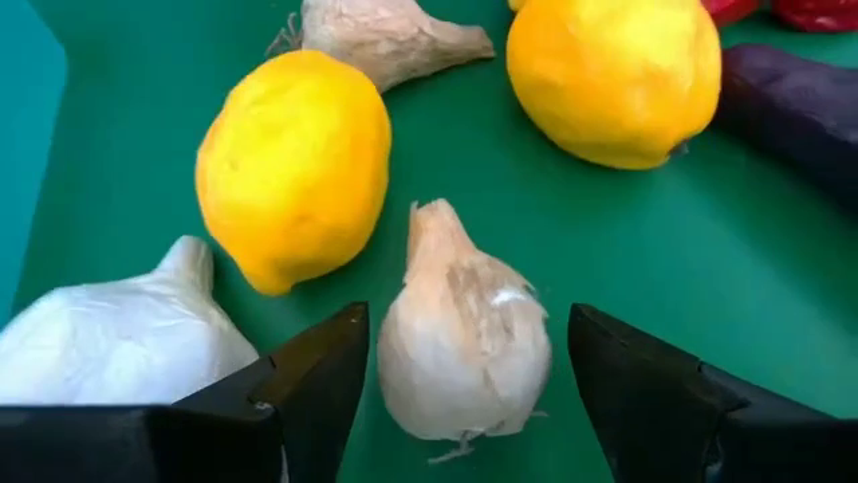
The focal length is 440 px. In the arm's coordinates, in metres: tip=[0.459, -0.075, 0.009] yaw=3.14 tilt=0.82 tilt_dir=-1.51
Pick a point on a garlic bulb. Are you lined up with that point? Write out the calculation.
Garlic bulb: pixel (461, 329)
Spot straight below the gripper: (473, 321)
Gap right in the image ≈ -0.002 m
Gap up in the image ≈ -0.007 m
Image right, in the arm's axes = (cos(yaw), sin(yaw)) = (cos(3.14), sin(3.14)) = (-1.000, 0.002)
Image up, in the arm's axes = (-sin(yaw), cos(yaw)) = (-0.002, -1.000)
Move = gap right · image right + gap up · image up = -0.002 · (-1.000, 0.002) + (-0.007) · (-0.002, -1.000) = (0.002, 0.007) m
Goal = tip + move = (0.459, -0.075) + (0.002, 0.007) = (0.461, -0.068) m
Distance to move = √(0.002² + 0.007²) = 0.007 m
Lined up (within 0.02 m)? 0.007 < 0.02, so yes
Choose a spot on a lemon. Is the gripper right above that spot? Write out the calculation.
Lemon: pixel (291, 164)
Spot straight below the gripper: (473, 321)
Gap right in the image ≈ -0.038 m
Gap up in the image ≈ 0.027 m
Image right, in the arm's axes = (cos(yaw), sin(yaw)) = (cos(3.14), sin(3.14)) = (-1.000, 0.002)
Image up, in the arm's axes = (-sin(yaw), cos(yaw)) = (-0.002, -1.000)
Move = gap right · image right + gap up · image up = -0.038 · (-1.000, 0.002) + 0.027 · (-0.002, -1.000) = (0.038, -0.027) m
Goal = tip + move = (0.459, -0.075) + (0.038, -0.027) = (0.497, -0.102) m
Distance to move = √(0.038² + (-0.027)²) = 0.047 m
Lined up (within 0.02 m)? 0.047 ≥ 0.02, so no
